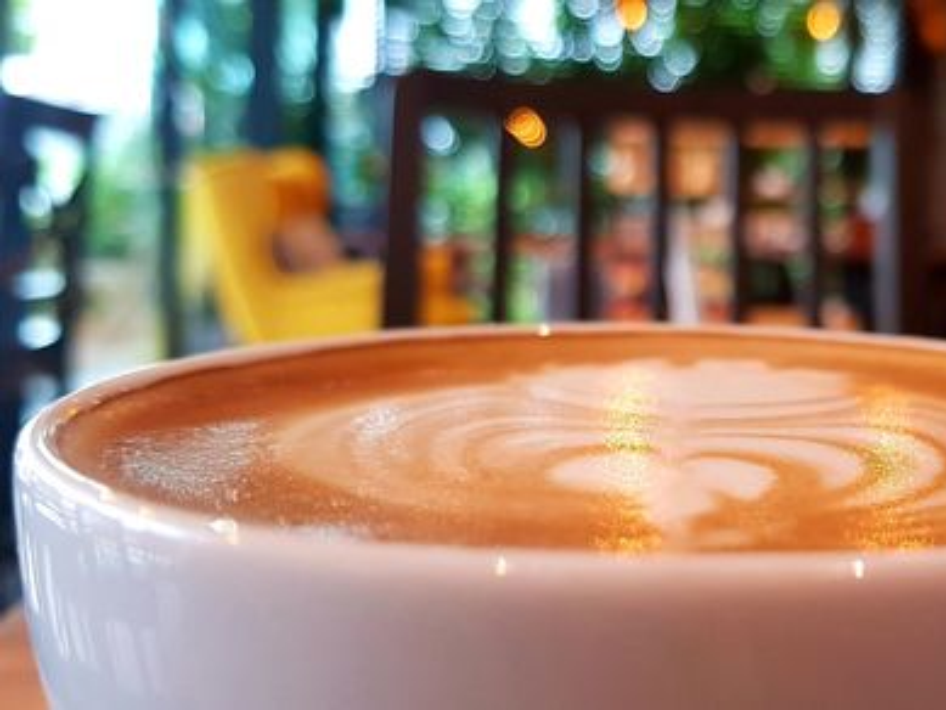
the dark chair located at (662, 115) distance from lens (meters): 1.7
